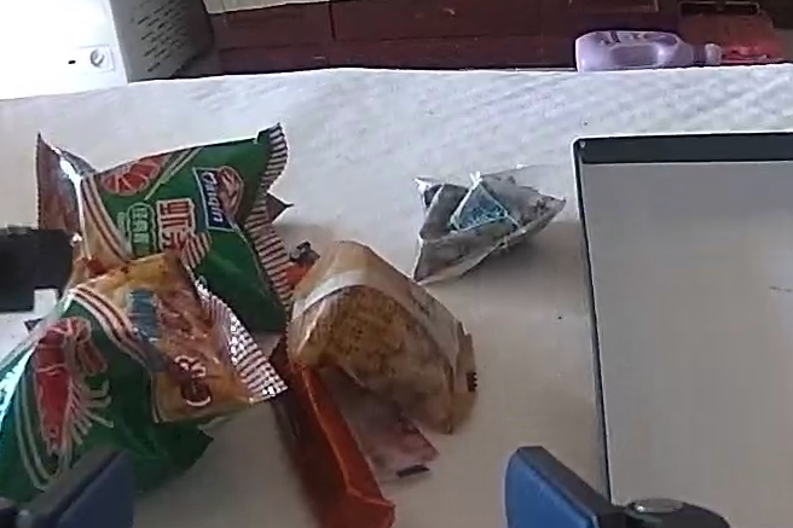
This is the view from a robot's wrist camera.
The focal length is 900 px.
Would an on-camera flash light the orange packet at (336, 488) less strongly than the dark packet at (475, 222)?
No.

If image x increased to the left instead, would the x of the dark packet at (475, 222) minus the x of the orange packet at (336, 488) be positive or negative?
Negative.

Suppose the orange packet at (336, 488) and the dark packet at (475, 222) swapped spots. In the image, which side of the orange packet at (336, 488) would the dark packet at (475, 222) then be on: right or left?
Left.

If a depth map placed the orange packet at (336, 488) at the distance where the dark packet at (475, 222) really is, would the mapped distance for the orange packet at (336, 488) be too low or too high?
Too high.

